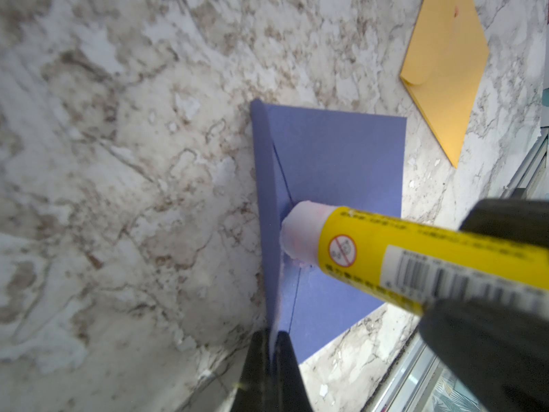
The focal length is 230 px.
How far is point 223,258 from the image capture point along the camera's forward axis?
0.081m

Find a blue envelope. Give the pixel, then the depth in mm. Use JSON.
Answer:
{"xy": [343, 171], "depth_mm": 108}

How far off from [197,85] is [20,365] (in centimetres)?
8.2

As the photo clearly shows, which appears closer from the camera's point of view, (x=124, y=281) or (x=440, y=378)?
(x=124, y=281)

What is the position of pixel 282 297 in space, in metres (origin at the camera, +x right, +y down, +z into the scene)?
(0.003, 0.035, 0.093)

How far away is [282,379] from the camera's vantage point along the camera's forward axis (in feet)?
0.220

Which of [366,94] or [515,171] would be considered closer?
[366,94]

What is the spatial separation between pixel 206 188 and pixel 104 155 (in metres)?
0.028

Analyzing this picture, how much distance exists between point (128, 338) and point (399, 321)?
172mm

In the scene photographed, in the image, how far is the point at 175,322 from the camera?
7.3 centimetres

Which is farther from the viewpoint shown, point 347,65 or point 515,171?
point 515,171

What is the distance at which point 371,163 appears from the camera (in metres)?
0.120

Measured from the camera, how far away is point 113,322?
0.206 ft

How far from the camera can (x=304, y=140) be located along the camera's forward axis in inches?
3.63

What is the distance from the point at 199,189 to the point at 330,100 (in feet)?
0.232

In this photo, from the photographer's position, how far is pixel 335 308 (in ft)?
0.378

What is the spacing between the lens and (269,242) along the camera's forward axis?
87 mm

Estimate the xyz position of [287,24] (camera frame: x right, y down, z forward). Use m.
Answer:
(0.005, -0.064, 0.088)
